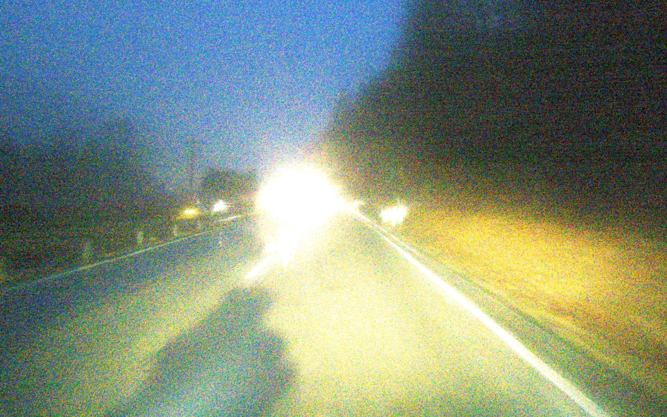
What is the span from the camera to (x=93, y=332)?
7003 mm

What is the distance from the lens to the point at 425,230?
2426cm

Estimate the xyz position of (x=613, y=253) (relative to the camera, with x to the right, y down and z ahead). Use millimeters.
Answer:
(4188, 644, 9319)

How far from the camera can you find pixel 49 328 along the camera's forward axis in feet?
23.6

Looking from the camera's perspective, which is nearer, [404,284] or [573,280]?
[573,280]

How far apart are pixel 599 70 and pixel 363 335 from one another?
49.5 feet

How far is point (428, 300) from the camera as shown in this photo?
942 centimetres

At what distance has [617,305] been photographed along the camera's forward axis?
24.7 feet

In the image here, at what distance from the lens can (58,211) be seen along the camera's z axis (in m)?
51.2

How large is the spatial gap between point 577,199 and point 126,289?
31.0 ft

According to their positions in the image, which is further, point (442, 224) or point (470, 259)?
point (442, 224)

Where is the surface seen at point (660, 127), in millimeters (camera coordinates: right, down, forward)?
(6776, -1609, 12844)

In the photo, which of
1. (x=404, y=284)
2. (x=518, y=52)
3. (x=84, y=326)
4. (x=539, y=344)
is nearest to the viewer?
(x=539, y=344)

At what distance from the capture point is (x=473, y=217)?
20414 mm

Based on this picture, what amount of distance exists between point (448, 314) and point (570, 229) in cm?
485

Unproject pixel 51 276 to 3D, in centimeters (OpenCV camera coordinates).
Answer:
(-518, 120, 1184)

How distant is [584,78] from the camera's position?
56.4 feet

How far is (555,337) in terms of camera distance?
6.61m

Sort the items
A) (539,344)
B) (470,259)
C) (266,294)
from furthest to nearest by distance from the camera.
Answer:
(470,259) → (266,294) → (539,344)

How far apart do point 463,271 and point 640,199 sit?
3410mm

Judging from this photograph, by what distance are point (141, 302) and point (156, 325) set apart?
5.39ft

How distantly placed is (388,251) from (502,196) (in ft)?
15.7

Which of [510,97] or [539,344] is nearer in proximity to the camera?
[539,344]
